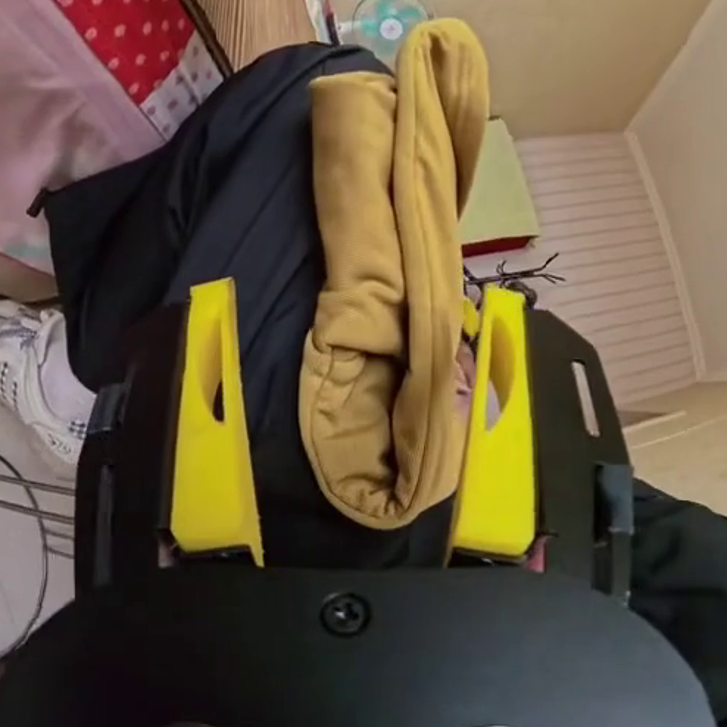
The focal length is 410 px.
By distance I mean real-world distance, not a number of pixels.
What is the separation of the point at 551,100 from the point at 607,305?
1983 millimetres

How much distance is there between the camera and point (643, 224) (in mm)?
3419

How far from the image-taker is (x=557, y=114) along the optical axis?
3.227m

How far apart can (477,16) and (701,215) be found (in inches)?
104.74

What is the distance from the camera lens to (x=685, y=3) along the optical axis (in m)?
1.719

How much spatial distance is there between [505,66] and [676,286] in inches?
105.28

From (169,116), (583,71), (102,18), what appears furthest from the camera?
(583,71)

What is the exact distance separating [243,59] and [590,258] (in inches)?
153.16

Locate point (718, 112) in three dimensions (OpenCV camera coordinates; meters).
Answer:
(2.927, -1.876, 2.176)

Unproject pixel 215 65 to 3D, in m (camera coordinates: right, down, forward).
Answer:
(-0.180, -0.347, 0.389)

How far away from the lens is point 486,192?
3283mm

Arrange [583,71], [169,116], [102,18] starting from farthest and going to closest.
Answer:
1. [583,71]
2. [169,116]
3. [102,18]

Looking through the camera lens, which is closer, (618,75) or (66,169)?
(66,169)

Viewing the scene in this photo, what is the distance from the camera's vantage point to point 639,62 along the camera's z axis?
7.998 ft

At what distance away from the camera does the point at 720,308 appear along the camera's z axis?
2.887 meters

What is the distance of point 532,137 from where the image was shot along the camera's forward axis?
141.72 inches

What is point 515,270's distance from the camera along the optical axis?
11.787 feet

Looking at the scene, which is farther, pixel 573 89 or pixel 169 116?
pixel 573 89

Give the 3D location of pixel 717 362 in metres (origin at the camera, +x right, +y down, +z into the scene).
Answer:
(3.293, 0.138, 3.054)

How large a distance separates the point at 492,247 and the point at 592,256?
102.0 cm

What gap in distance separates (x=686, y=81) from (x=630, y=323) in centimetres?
230.1

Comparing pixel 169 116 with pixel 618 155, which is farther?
pixel 618 155

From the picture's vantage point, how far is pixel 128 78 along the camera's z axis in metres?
0.310
